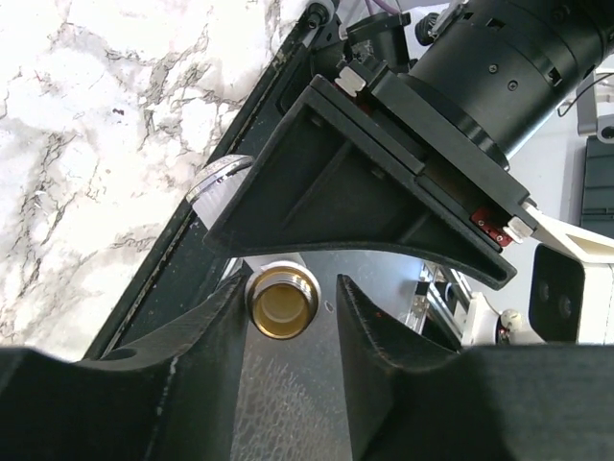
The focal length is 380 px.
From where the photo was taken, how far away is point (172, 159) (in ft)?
1.198

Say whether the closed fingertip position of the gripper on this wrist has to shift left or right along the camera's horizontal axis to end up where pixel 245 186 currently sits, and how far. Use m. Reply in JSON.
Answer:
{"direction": "left", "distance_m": 0.019}

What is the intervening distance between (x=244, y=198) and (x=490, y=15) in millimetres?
114

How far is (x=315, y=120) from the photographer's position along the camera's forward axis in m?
0.138

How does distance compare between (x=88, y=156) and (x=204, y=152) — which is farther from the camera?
(x=204, y=152)

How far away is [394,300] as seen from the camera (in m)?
0.717

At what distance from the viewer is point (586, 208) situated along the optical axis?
2.281 metres

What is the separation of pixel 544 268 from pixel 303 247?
11.0 centimetres

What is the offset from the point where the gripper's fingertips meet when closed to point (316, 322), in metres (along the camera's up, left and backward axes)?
(-0.104, -0.015, -0.382)

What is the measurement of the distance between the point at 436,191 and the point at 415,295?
695 mm

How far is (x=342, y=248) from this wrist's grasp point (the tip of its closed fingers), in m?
0.024

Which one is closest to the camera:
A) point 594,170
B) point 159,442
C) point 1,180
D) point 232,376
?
point 159,442

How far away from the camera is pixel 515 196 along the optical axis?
13.0cm

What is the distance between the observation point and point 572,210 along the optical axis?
2.329 metres

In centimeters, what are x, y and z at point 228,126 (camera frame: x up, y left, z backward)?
(12.1, 9.0, -41.6)

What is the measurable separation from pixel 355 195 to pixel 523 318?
975 mm

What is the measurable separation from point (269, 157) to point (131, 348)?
88mm

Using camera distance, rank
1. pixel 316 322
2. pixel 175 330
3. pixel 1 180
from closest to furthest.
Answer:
pixel 175 330, pixel 1 180, pixel 316 322

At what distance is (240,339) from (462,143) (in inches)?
3.99

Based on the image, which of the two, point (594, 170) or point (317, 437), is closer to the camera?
point (317, 437)

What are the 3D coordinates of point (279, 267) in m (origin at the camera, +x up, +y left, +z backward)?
(-0.012, 0.011, -0.137)

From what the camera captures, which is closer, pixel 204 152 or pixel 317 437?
pixel 204 152

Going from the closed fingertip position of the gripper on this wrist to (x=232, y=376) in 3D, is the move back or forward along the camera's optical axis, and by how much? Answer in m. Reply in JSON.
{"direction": "back", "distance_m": 0.035}

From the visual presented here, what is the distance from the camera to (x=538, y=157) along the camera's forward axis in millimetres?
2615

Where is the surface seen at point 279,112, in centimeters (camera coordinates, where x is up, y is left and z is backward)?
(15.5, 3.9, -47.6)

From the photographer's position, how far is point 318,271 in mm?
536

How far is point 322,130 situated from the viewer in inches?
5.52
